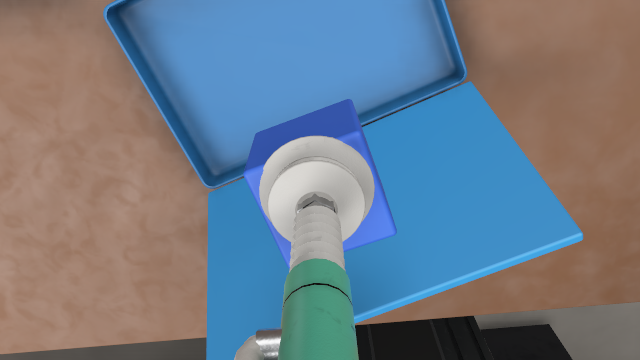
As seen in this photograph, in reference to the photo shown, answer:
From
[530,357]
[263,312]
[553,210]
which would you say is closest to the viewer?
[553,210]

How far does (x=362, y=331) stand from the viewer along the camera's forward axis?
994mm

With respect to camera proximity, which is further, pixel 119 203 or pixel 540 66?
pixel 119 203

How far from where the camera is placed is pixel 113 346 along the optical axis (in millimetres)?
1568

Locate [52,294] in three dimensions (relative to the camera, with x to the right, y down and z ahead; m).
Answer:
(-0.296, 0.127, 0.548)

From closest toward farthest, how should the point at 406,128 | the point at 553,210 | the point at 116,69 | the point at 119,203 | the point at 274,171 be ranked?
the point at 274,171, the point at 553,210, the point at 406,128, the point at 116,69, the point at 119,203

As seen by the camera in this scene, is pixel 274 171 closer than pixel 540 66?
Yes

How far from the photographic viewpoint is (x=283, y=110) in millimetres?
466

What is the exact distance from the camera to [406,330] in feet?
3.231

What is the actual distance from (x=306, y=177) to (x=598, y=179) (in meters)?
0.439

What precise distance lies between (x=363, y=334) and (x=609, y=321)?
102.3 centimetres

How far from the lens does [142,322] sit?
565 millimetres

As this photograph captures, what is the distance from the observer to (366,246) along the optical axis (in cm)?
35.5

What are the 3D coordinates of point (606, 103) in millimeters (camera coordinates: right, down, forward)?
(273, -73, 472)

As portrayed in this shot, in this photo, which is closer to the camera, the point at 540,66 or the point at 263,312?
the point at 263,312

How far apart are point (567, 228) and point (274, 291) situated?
7.87 inches

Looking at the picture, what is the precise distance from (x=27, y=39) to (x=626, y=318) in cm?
175.7

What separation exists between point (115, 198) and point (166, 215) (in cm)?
5.3

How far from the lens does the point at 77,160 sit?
485 mm

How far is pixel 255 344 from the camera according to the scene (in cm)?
11.2

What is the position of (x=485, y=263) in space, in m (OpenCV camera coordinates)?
(0.104, 0.052, 0.310)

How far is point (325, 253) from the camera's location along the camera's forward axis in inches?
5.37

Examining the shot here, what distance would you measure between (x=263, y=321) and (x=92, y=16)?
301 millimetres
